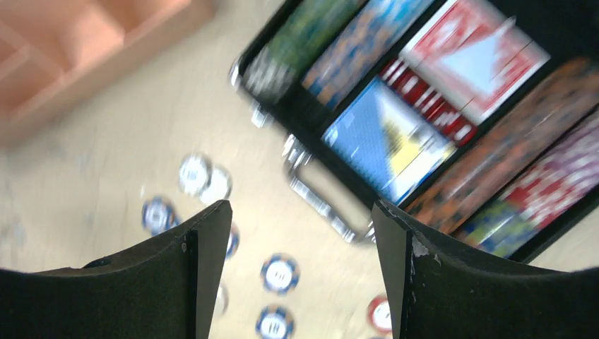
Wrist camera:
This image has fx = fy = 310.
<question>i need the depth for the point at column 224, row 97</question>
<answer>It's about 0.317m away.</answer>
<question>i need the depth for the point at column 261, row 79</question>
<answer>It's about 0.263m away.</answer>
<question>i need the depth for the point at column 370, row 140</question>
<answer>It's about 0.264m away.</answer>
<question>i need the depth for the point at column 170, row 106</question>
<answer>It's about 0.330m away.</answer>
<question>i need the depth for the point at column 107, row 125</question>
<answer>It's about 0.348m away.</answer>
<question>i need the depth for the point at column 299, row 28</question>
<answer>It's about 0.253m away.</answer>
